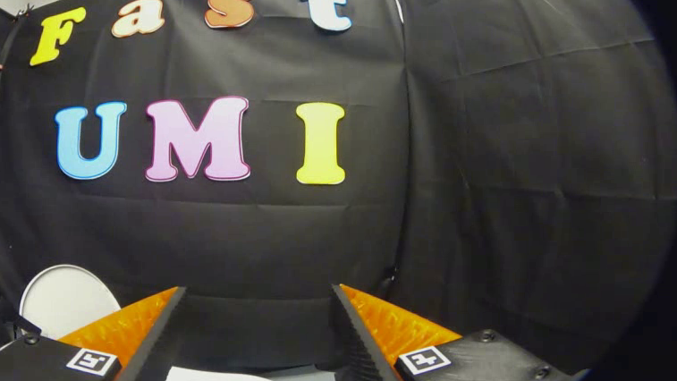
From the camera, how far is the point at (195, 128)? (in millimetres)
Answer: 861
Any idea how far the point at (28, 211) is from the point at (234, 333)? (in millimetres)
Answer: 1037
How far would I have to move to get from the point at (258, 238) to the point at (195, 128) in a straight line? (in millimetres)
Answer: 469
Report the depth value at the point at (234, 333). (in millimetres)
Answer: 910
